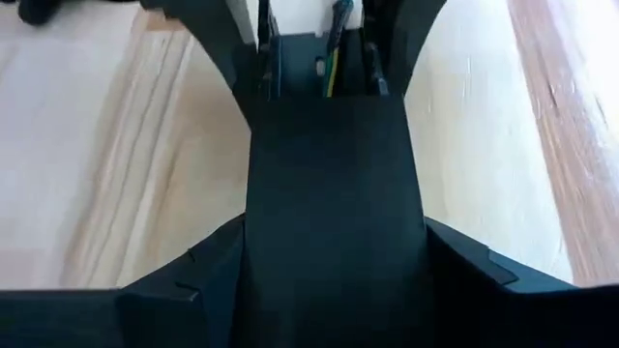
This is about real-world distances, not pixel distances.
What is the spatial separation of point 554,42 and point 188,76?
0.194m

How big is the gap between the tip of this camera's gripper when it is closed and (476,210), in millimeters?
64

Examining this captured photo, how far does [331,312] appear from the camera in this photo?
0.077m

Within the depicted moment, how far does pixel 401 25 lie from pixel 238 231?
0.084 meters

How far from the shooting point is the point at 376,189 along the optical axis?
0.088m

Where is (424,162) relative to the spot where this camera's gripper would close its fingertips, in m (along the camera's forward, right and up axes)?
(0.032, 0.041, 0.024)

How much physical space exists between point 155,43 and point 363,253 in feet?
0.591

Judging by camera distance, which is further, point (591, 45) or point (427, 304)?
point (591, 45)

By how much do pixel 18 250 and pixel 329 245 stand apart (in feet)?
0.514

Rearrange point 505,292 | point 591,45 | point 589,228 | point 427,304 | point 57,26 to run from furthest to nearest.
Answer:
point 57,26 → point 591,45 → point 589,228 → point 427,304 → point 505,292

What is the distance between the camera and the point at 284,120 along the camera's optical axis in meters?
0.098

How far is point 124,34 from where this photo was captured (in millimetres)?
194

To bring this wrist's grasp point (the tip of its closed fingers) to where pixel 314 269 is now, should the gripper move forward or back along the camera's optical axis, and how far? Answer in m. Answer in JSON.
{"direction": "back", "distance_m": 0.028}

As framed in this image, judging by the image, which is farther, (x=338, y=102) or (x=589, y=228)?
(x=589, y=228)

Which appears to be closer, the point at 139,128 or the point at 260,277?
the point at 260,277

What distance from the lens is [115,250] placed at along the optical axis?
5.57 inches

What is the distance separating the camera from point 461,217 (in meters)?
0.131

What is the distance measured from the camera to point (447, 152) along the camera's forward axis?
0.142 m

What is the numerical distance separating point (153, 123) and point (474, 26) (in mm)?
179

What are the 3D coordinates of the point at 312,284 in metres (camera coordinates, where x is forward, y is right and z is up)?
(0.080, 0.001, -0.028)

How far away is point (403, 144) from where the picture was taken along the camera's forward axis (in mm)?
94

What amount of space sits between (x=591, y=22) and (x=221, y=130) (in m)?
0.198

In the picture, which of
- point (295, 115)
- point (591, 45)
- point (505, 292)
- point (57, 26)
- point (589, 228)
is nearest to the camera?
point (505, 292)

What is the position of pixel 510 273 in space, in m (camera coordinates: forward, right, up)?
(0.064, 0.041, -0.020)

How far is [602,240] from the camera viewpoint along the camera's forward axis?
4.78 inches

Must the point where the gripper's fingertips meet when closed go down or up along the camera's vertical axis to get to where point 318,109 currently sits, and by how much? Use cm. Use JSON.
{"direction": "up", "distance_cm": 3.9}

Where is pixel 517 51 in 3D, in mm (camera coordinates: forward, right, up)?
(159, 107, 63)
